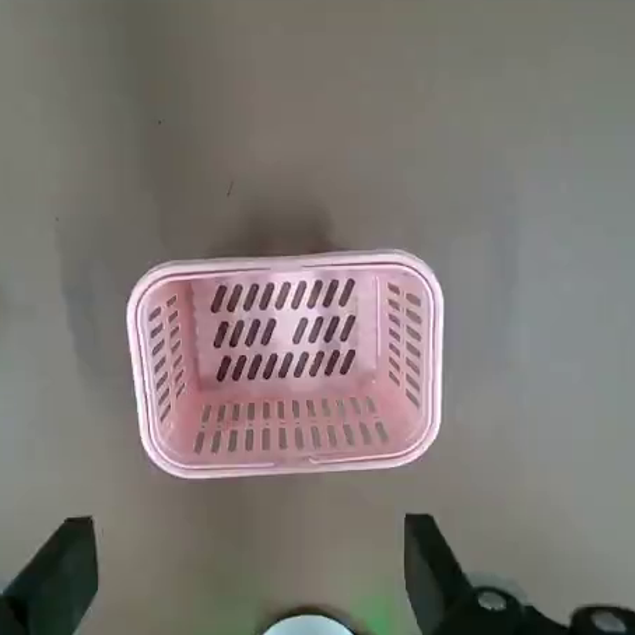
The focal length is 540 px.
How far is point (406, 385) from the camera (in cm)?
54.9
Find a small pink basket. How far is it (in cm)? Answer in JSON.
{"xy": [277, 365], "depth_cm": 63.6}
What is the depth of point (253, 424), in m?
0.58
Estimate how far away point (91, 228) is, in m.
0.59
